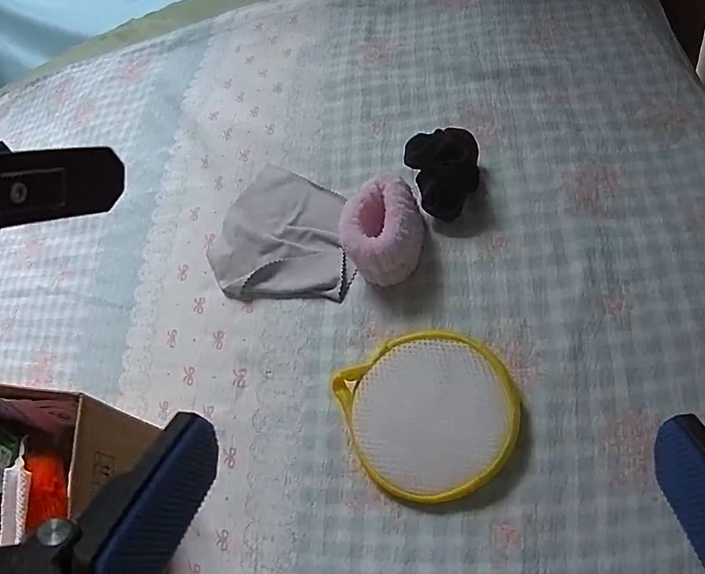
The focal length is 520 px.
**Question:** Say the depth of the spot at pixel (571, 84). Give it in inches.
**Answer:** Maybe 16.2 in.

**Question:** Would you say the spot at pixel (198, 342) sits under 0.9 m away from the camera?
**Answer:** Yes.

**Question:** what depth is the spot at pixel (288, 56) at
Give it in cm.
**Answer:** It's 54.4 cm away.

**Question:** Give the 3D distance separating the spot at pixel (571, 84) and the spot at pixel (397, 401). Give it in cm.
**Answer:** Approximately 31.6 cm.

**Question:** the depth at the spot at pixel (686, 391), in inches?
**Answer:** About 10.9 in.

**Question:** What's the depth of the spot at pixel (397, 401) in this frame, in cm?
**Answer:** 32.2 cm from the camera.

